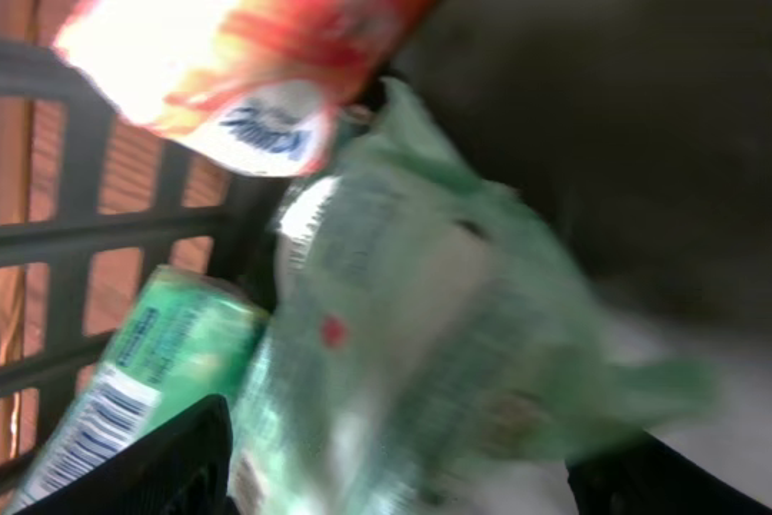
### If the green packet at pixel <176, 358> were moved to the opposite side of the gripper, would it then be to the left of the gripper from the camera's view?
A. yes B. no
B

### Rotate this image 180 degrees: would the green packet at pixel <176, 358> then appear lower than the orange-and-white packet at pixel <233, 73>?
A. yes B. no
B

